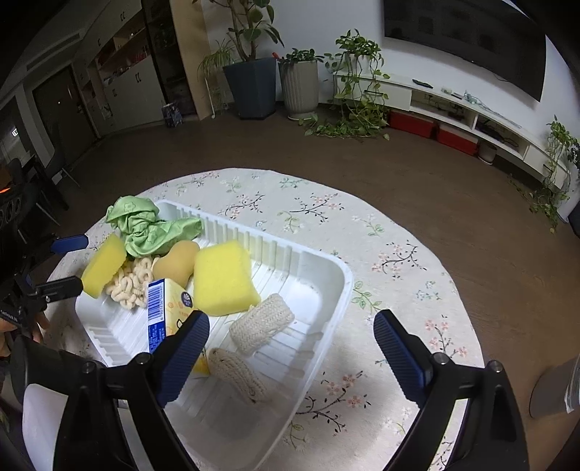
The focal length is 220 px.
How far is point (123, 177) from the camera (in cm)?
143.7
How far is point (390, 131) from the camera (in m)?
1.34
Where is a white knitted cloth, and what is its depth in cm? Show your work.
Pixel: (250, 331)
Endpoints: (249, 309), (271, 337)
Span in the image = √((271 − 249)² + (337 − 309)²) = 36 px
Real span ≈ 2.8 cm
Depth = focal length × real span ÷ span in the image = 220 × 2.8 ÷ 36 = 17.1 cm
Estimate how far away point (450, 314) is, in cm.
16.8
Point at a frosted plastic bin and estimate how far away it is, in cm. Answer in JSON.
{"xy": [224, 432], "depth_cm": 12.9}
